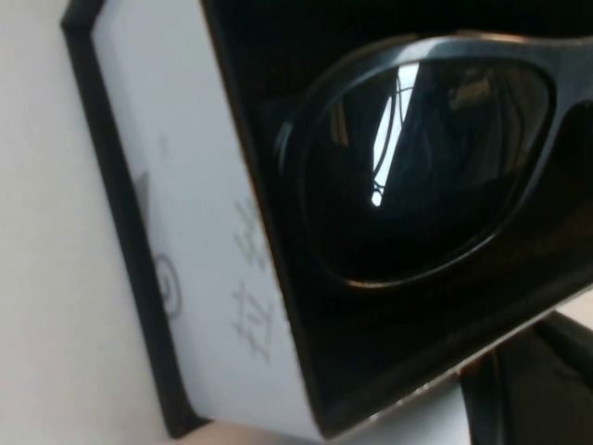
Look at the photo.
(1) How far is the point at (x=591, y=431) from me, looking through this camera?
A) 2.9 cm B) 6.9 cm C) 4.5 cm D) 10.6 cm
Solution: B) 6.9 cm
(2) Would you say the point at (x=490, y=351) sits under 4 cm away from the camera?
A) No B) Yes
Solution: A) No
(3) In this picture, how far from the camera is the point at (x=49, y=370)?
A) 7.9 cm B) 14.4 cm
Solution: A) 7.9 cm
(4) How far from the point at (x=591, y=431) is the point at (x=495, y=412)?
Solution: 1.2 cm
(5) How far away does the point at (x=591, y=388) sit from the point where this was shot?
A) 3.8 cm B) 8.1 cm
Solution: B) 8.1 cm
(6) Checking: how far is the point at (x=559, y=409) from my camera right now?
A) 15.7 cm B) 7.5 cm
Solution: B) 7.5 cm
